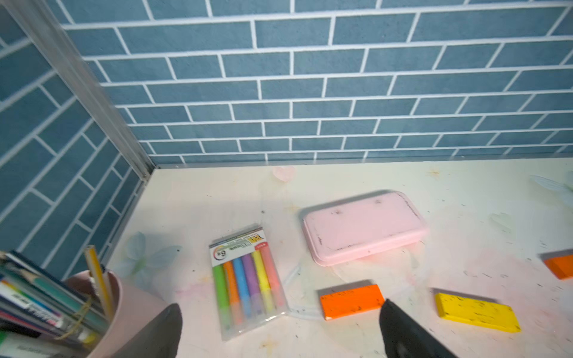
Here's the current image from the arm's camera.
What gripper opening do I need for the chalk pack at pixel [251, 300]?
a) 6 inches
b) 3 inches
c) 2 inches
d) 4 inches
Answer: d
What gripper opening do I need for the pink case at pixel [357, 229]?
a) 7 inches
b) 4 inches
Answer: b
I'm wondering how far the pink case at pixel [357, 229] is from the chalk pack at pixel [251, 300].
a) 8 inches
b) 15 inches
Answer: a
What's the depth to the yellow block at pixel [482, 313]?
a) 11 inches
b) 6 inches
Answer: a
